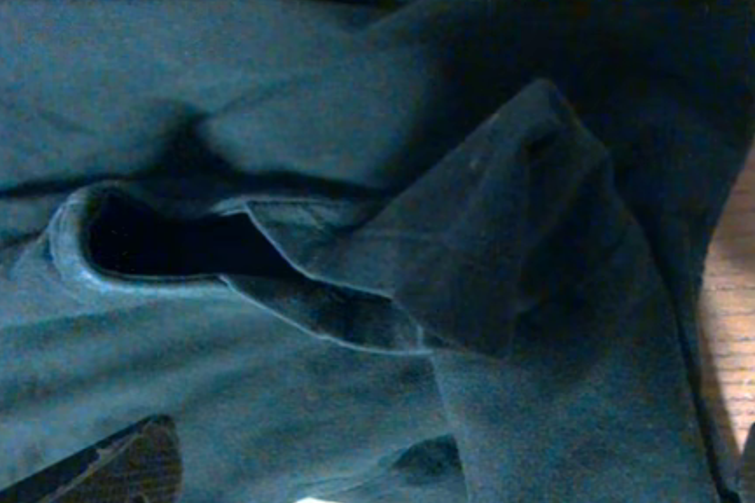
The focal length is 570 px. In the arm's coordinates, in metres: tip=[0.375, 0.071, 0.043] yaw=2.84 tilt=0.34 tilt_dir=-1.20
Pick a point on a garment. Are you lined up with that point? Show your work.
Garment: pixel (318, 180)
Spot straight below the gripper: (478, 421)
Error right in the image: about -0.049 m
Error up in the image: about 0.046 m
Image right, in the arm's axes = (cos(yaw), sin(yaw)) = (cos(2.84), sin(2.84)) = (-0.955, 0.297)
Image up, in the arm's axes = (-sin(yaw), cos(yaw)) = (-0.297, -0.955)
Move = error right * image right + error up * image up = -0.049 * (-0.955, 0.297) + 0.046 * (-0.297, -0.955) = (0.033, -0.058) m
New position = tip + move = (0.375, 0.071) + (0.033, -0.058) = (0.408, 0.013) m
Distance to move = sqrt(0.033^2 + (-0.058)^2) = 0.067 m
Lined up (within 0.02 m)? 0.067 >= 0.02, so no
